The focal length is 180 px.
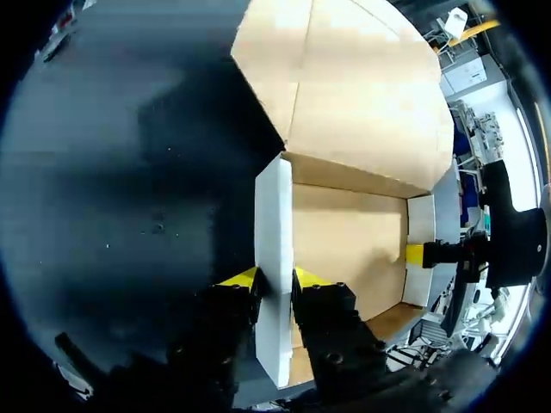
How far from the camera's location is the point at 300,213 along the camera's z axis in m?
0.127

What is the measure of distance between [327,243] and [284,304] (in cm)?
6.5

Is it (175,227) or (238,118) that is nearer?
(175,227)

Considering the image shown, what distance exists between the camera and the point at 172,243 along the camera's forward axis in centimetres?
9.5

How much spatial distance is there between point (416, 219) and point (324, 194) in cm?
14.0

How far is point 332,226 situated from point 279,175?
7.2 centimetres

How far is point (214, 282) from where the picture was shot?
101mm

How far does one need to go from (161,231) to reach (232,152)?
6.8 cm

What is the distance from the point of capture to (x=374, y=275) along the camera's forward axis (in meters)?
0.151

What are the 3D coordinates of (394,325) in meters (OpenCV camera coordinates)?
(0.124, 0.130, 0.128)

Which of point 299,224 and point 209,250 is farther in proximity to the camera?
point 299,224

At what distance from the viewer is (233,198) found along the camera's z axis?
0.368ft

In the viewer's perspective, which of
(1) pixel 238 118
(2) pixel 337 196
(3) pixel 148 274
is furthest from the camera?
(2) pixel 337 196

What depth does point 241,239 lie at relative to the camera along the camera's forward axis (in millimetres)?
111

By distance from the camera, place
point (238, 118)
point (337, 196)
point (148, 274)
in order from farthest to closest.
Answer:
1. point (337, 196)
2. point (238, 118)
3. point (148, 274)

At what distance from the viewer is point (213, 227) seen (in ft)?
0.346

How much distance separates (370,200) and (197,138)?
0.154 metres

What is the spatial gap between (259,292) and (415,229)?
19.5 cm

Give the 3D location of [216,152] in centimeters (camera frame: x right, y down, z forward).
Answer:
(-3.9, -3.2, 11.1)

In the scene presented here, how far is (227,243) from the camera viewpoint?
108 millimetres

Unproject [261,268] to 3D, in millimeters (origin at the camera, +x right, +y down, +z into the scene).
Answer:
(-9, 39, 102)

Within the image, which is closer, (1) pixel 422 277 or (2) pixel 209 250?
(2) pixel 209 250

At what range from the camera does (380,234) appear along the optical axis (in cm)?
15.8
